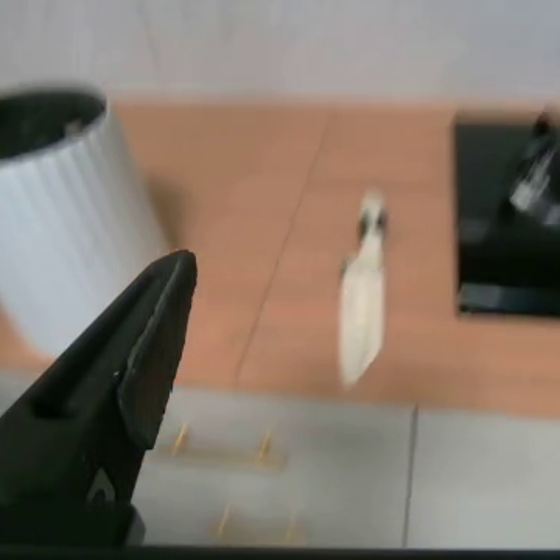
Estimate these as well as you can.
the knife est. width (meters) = 0.046
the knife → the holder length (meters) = 0.285
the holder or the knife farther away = knife
